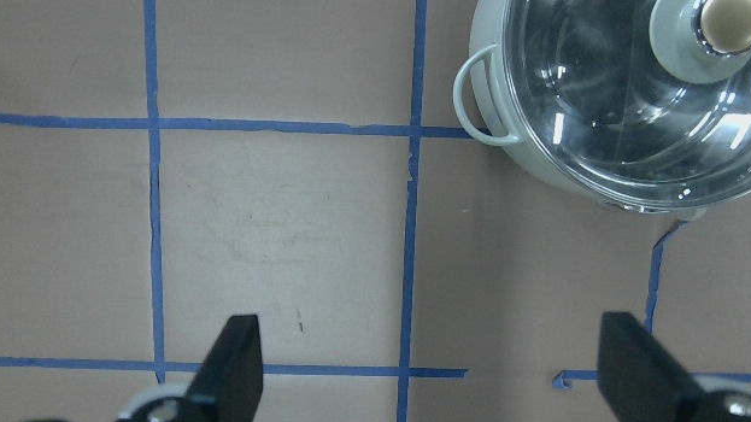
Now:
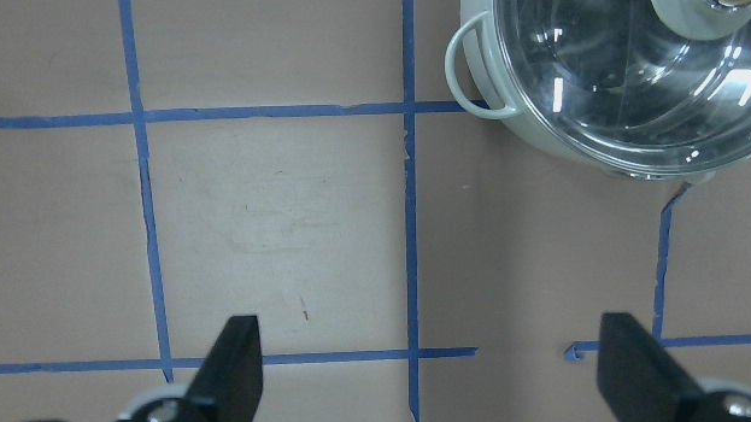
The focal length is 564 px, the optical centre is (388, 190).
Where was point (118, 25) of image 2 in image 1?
[142, 35]
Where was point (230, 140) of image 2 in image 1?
[241, 151]
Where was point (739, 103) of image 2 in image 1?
[731, 146]
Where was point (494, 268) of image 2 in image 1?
[488, 292]
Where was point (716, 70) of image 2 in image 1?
[711, 114]
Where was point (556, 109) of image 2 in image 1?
[556, 140]
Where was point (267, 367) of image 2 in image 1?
[263, 372]
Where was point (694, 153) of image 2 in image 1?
[687, 191]
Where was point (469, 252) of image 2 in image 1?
[464, 275]
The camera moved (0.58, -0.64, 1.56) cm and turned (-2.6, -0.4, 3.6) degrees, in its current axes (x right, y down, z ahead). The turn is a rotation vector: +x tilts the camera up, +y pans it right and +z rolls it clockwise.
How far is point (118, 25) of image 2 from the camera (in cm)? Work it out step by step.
Match in image 1: (142, 35)
Lens distortion: small
With the camera's turn undone = (142, 35) rotated by (2.6, 0.4, -3.6) degrees = (133, 24)
Parallax in x = 133 - 118 = 15 px
Pixels from centre = 133 - 388 = -255 px
Depth = (focal length * move right - pixels from centre * move ahead) / parallax = (564 * 0.58 - (-255) * 1.56) / 15 = (327.12 - (-397.8)) / 15 = 724.92 / 15 = 48.3 cm
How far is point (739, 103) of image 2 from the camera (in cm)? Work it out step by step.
Match in image 1: (731, 146)
Lens distortion: small
With the camera's turn undone = (731, 146) rotated by (2.6, 0.4, -3.6) degrees = (734, 98)
Parallax in x = 734 - 739 = -5 px, too small to triangulate
Depth by eye: about 40.5 cm
